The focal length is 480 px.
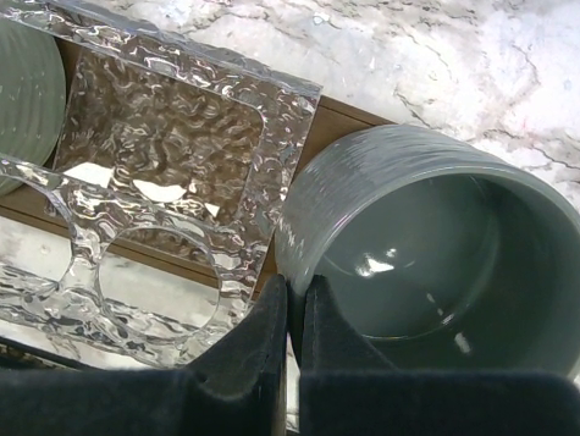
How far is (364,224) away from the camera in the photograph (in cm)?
18.8

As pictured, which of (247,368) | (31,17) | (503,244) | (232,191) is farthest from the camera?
(232,191)

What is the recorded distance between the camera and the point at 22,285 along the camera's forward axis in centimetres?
15.0

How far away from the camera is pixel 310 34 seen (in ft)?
0.749

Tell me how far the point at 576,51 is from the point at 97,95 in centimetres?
22.4

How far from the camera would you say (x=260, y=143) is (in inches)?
5.22

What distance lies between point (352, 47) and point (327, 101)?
0.129 ft

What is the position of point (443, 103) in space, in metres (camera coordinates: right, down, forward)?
(0.076, -0.057, 0.232)

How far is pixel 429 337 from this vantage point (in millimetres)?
187

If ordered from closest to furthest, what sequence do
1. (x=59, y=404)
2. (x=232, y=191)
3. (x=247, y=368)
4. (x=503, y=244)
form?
(x=59, y=404)
(x=247, y=368)
(x=503, y=244)
(x=232, y=191)

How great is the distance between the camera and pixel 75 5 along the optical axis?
0.421 feet

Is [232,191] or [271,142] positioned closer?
[271,142]

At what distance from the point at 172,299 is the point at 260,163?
0.494 ft

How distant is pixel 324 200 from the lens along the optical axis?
0.143 m

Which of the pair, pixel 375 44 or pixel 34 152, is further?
pixel 375 44

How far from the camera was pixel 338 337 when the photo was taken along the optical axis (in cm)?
9.4

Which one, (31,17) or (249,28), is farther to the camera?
(249,28)

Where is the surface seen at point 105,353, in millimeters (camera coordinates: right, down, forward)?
(-102, 76, 272)

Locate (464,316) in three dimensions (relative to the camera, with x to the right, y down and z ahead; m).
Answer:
(0.069, 0.039, 0.184)

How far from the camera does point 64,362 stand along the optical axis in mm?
274

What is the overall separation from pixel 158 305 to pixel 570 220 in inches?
8.16

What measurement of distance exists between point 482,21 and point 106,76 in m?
0.173

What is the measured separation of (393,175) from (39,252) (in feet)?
0.687
